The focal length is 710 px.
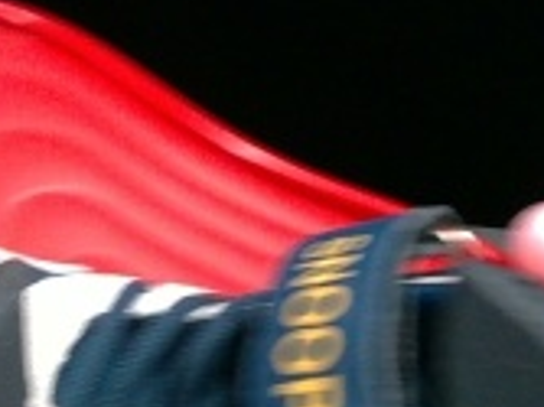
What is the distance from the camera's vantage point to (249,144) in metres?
0.29

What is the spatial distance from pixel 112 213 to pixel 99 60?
0.239ft

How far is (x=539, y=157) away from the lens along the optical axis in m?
1.54

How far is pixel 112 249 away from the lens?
0.799 feet

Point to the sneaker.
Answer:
[151,395]

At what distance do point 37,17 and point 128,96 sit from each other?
0.165 feet

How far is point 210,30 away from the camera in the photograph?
4.964 ft

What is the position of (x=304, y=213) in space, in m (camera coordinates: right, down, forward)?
(0.012, 0.004, 0.281)

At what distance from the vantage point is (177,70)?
1583 millimetres

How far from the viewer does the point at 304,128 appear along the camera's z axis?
1.60 metres

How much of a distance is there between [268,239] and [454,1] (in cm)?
121.8

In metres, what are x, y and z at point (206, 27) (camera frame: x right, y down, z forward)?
(-0.141, -0.367, 1.511)

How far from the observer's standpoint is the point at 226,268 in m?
0.26

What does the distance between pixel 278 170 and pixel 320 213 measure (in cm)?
2.4

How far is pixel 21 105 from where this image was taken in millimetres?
261
